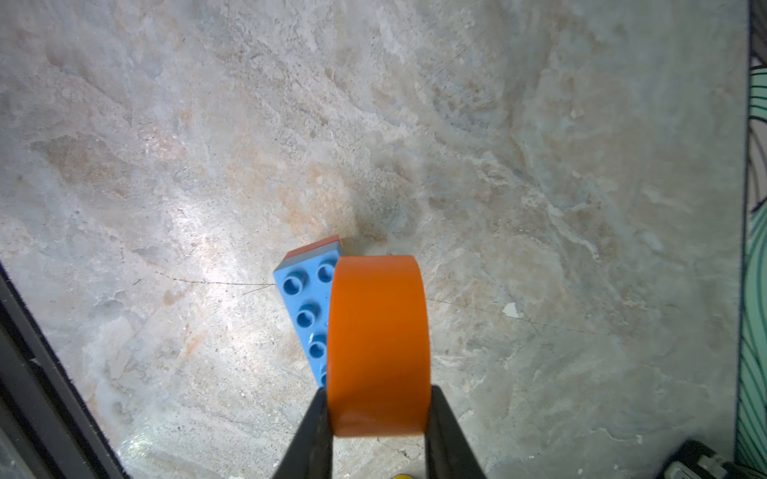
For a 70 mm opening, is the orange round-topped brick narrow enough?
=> Yes.
